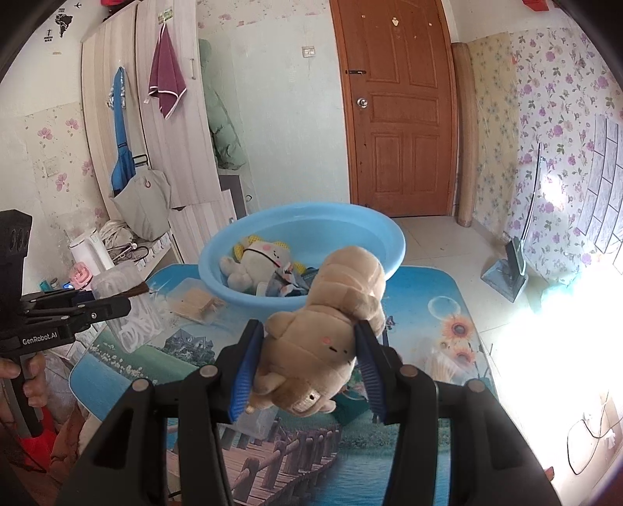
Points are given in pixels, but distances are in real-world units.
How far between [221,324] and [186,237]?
93.5 centimetres

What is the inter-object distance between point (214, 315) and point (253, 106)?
4.894 ft

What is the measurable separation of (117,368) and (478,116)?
208.0 cm

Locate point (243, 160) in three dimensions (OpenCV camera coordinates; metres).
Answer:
(-0.367, -0.581, 1.242)

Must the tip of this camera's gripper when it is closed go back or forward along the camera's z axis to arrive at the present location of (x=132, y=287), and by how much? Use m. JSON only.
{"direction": "forward", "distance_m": 0.049}

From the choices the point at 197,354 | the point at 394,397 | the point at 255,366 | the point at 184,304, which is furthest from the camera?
the point at 184,304

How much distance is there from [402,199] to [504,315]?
1136 mm

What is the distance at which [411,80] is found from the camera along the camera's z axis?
45.76 inches

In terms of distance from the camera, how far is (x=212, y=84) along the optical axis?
1111 mm

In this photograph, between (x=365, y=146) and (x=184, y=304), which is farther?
(x=365, y=146)

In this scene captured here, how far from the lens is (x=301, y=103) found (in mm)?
1301

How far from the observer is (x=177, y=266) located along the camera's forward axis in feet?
1.498

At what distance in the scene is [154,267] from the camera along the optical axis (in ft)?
2.971

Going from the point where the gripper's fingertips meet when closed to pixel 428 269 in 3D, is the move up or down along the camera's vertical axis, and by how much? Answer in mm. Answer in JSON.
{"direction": "up", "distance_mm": 26}

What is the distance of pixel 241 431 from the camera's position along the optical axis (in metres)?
0.161

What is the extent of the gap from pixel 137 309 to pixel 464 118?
195.5 centimetres

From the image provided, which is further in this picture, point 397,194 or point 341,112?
point 397,194

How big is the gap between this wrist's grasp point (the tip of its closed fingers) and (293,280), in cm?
9.5

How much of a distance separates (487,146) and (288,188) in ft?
4.831

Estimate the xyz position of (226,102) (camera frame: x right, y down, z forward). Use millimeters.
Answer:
(-541, -1060, 1260)

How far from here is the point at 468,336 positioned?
0.234 metres

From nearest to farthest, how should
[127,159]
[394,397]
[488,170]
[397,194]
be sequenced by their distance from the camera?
[394,397]
[127,159]
[488,170]
[397,194]

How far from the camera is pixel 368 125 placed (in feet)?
4.520

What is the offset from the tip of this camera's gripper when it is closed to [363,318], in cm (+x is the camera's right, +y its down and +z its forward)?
(2.7, -0.8, -1.1)

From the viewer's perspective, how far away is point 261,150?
1477 mm

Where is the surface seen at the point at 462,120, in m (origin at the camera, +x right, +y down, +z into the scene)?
(1.120, -1.031, 1.236)

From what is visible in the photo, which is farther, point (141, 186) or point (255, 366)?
point (141, 186)
